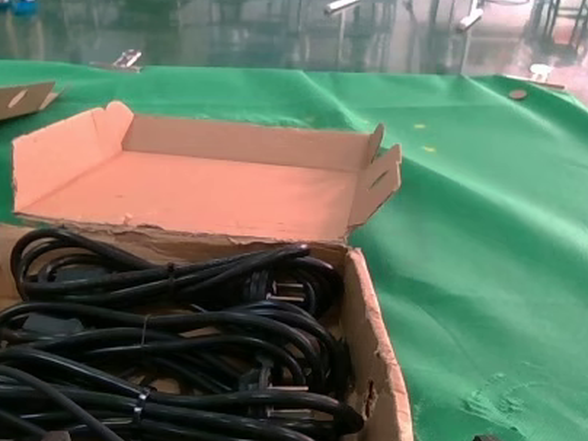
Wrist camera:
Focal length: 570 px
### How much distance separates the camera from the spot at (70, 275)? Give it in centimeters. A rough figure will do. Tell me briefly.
Approximately 33 cm.

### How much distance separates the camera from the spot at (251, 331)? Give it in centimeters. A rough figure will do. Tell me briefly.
Approximately 29 cm.

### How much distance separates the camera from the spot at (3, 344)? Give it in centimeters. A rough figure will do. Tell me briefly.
Approximately 30 cm.

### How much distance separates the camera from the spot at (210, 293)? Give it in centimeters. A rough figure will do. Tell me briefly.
Approximately 32 cm.

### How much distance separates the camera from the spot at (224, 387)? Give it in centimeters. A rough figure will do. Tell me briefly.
Approximately 29 cm.

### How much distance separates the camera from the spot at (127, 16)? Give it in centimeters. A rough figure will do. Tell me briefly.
Approximately 336 cm.

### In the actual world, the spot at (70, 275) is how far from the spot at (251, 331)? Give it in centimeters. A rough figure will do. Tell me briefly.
Around 12 cm.

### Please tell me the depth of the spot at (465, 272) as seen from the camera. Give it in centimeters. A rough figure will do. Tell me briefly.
Depth: 40 cm.

